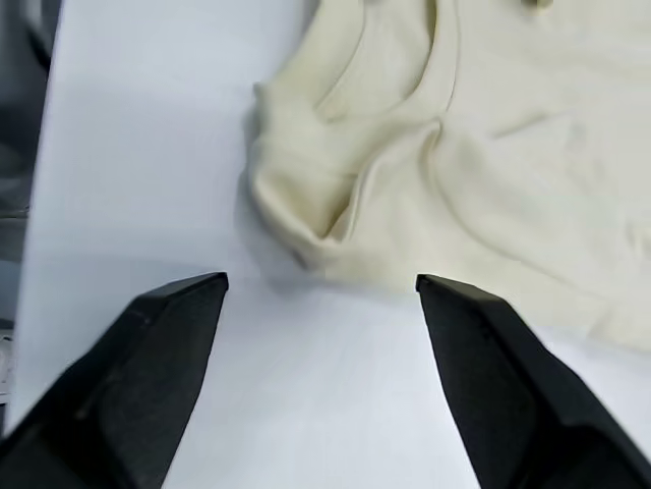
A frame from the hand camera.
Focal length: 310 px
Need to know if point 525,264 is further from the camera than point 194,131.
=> yes
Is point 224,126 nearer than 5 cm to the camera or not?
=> no
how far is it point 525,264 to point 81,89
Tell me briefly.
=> They're about 19.9 cm apart.
